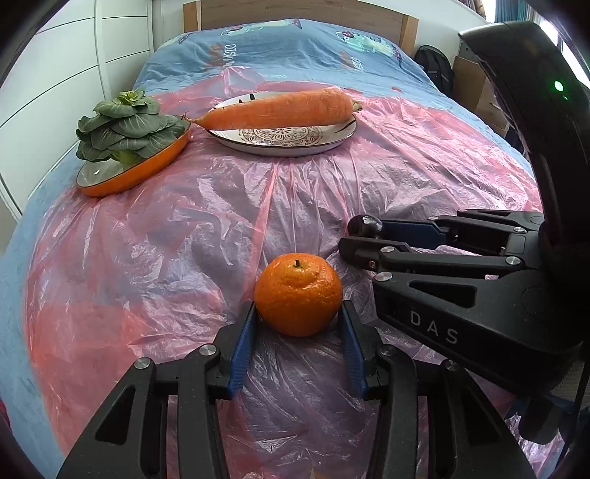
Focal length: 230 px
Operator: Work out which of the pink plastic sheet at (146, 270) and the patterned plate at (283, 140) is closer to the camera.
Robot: the pink plastic sheet
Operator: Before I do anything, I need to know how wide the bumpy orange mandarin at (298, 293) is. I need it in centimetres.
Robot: 4 centimetres
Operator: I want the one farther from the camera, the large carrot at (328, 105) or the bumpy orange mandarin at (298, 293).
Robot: the large carrot
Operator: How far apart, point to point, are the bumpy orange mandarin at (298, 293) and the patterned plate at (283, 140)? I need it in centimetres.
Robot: 19 centimetres
